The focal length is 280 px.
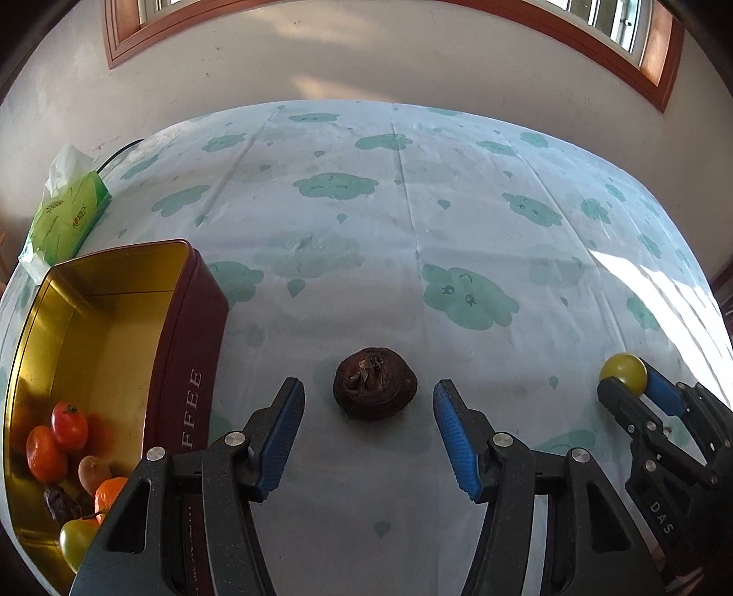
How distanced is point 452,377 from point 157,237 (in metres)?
0.253

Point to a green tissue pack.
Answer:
[69, 211]

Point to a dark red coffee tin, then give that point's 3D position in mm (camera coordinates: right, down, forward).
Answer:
[193,348], at (-82, 18, 113)

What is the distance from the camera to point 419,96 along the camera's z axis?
484 mm

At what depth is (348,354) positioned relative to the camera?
147 mm

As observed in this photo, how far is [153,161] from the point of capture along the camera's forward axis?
27.4 centimetres

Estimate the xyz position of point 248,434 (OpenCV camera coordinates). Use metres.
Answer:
(-0.038, 0.039, 0.077)

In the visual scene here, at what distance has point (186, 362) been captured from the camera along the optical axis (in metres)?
0.106

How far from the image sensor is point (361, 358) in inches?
5.00

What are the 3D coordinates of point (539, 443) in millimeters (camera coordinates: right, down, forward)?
(95, 73, 122)

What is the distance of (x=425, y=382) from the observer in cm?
14.0

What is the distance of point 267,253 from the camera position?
0.181m

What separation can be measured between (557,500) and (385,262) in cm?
15.9

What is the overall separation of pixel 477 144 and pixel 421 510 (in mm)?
374

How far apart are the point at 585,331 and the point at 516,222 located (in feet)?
0.363

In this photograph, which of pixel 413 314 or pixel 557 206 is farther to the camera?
pixel 557 206

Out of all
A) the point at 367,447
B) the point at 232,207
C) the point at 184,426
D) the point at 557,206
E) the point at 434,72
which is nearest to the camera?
the point at 184,426

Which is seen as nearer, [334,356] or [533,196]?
[334,356]

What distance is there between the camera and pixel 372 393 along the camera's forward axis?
11.8cm

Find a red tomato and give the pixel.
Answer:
[69,425]
